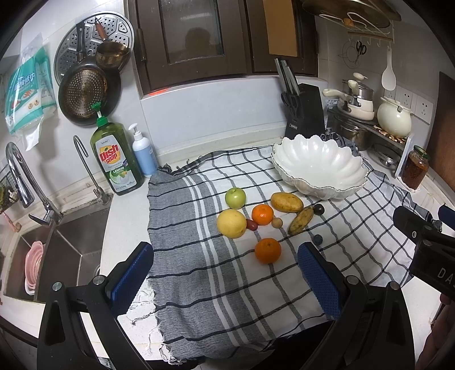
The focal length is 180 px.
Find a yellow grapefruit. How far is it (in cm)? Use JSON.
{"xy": [231, 223], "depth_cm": 31.9}
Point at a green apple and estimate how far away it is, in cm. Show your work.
Pixel: (235, 198)
Edges: (224, 198), (246, 198)
Apparent size = 246 − 224 = 22 px
Real size ≈ 4.8 cm
Depth = focal length × real size ÷ apparent size = 180 × 4.8 ÷ 22 = 39.3 cm
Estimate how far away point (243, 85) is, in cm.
52.2
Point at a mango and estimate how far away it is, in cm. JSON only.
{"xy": [286, 202], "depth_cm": 36.2}
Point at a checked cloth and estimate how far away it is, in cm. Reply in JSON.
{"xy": [227, 279], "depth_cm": 28.2}
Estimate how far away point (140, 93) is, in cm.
44.8
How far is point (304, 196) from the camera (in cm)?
41.1
